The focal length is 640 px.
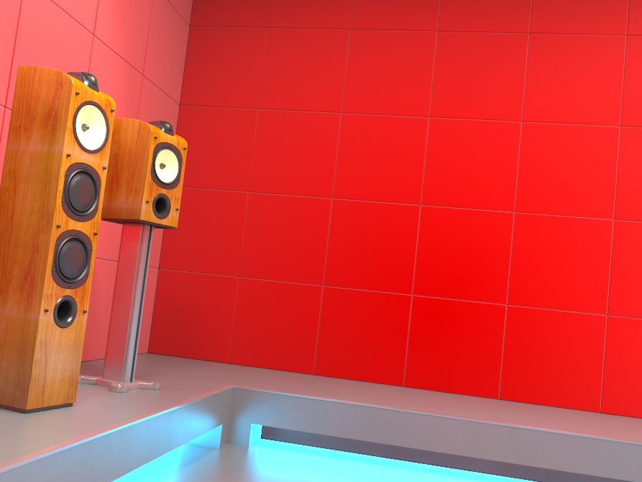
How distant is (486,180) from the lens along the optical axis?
350 centimetres

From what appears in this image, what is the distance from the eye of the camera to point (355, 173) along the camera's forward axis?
3.63 m

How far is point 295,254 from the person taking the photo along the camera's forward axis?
364 centimetres

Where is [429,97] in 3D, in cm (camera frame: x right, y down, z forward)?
(61, -81, 361)

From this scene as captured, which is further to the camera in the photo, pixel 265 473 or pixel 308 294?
pixel 308 294

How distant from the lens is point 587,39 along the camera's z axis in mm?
3490

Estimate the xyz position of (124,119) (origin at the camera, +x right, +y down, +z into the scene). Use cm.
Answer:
(-78, -48, 251)

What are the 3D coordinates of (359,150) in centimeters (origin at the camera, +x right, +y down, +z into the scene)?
(22, -51, 364)

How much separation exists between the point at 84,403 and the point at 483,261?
2197 millimetres

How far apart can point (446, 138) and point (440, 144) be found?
0.05 meters

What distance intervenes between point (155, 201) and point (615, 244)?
2355 mm

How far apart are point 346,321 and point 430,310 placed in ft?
1.54

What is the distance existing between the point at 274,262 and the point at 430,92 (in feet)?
4.29

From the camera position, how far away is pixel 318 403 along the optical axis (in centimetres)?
273

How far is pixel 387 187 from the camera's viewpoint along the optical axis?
359cm

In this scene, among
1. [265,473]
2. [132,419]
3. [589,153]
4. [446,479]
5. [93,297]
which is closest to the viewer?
[132,419]

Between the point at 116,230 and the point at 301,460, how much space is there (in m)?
1.50

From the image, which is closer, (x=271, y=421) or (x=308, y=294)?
(x=271, y=421)

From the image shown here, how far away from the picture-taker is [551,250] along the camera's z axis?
3399 mm

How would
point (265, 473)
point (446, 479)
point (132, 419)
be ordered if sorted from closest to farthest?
point (132, 419)
point (265, 473)
point (446, 479)

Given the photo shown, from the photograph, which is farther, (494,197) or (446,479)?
(494,197)

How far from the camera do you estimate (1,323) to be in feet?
6.18

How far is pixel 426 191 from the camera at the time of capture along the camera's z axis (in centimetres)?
355
